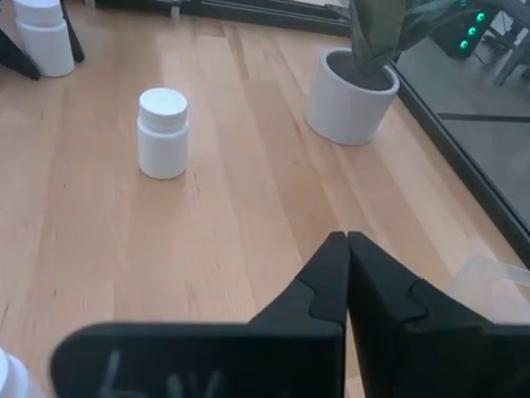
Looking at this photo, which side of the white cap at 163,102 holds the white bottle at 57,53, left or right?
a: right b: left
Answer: b
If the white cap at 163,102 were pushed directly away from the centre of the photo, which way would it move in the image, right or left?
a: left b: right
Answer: a
